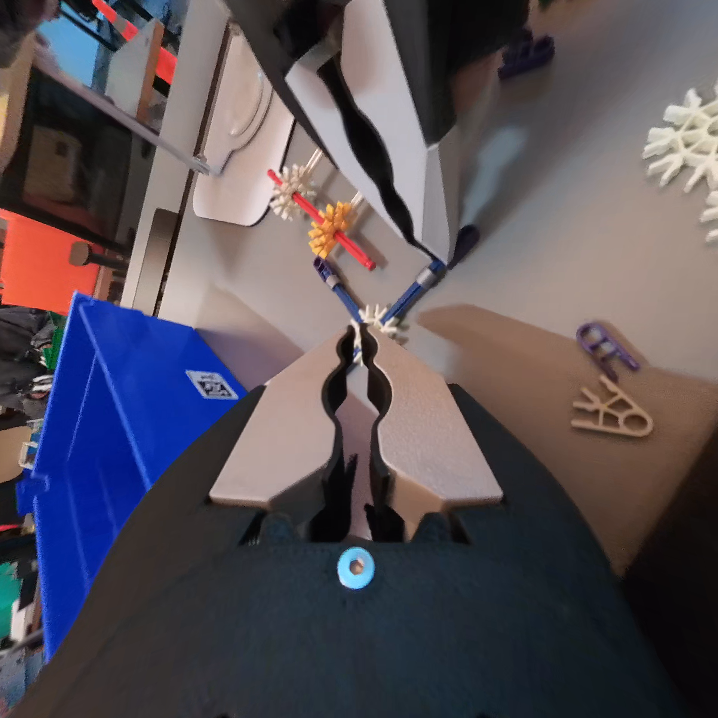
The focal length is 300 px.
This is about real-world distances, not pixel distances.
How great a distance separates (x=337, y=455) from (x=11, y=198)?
129.3cm

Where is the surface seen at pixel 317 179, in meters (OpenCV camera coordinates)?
(-0.033, -0.142, 0.238)

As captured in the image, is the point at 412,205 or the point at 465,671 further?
the point at 412,205

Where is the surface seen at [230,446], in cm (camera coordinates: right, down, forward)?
(-3.2, 2.2, 7.5)

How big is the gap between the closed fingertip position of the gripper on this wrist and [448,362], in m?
0.052

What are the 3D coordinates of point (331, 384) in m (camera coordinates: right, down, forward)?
(-0.009, 0.008, 0.097)

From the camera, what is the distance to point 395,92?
3.70 inches

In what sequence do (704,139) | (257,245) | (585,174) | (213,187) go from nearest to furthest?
(704,139) → (585,174) → (257,245) → (213,187)

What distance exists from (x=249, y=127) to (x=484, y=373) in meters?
0.321

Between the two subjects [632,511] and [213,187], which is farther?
[213,187]

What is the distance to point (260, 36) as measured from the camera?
0.371 feet

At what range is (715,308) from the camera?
10.4 centimetres

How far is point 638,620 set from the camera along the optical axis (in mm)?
99

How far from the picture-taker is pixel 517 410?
13.9cm

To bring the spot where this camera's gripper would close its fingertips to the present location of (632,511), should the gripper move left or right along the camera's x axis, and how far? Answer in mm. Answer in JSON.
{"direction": "right", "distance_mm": 102}

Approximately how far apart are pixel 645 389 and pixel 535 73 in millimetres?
156

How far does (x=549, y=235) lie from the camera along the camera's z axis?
137 millimetres

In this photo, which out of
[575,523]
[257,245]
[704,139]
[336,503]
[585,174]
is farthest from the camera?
[257,245]

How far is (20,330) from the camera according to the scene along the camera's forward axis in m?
1.645

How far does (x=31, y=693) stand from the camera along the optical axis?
41 mm

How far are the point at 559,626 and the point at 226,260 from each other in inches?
13.75

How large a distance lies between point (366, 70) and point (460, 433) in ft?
0.374

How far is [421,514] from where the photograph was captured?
6.7 cm

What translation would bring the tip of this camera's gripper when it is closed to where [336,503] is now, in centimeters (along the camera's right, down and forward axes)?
(-1.5, 10.7, 3.8)

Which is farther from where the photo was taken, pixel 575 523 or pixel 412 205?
pixel 412 205

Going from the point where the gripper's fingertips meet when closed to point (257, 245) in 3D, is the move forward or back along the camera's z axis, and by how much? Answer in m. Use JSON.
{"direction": "forward", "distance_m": 0.130}

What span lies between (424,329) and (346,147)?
9.5cm
